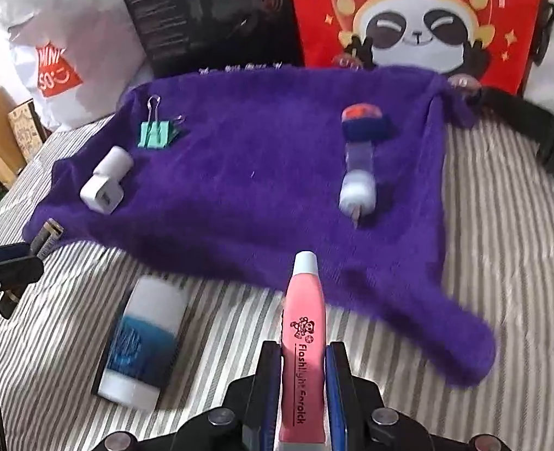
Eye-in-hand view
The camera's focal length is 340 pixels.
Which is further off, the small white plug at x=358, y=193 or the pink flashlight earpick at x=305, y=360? the small white plug
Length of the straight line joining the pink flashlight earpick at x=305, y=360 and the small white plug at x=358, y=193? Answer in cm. about 12.5 centimeters
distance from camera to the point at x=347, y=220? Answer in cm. about 21.8 centimeters
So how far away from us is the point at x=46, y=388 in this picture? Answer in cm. about 19.1 centimeters
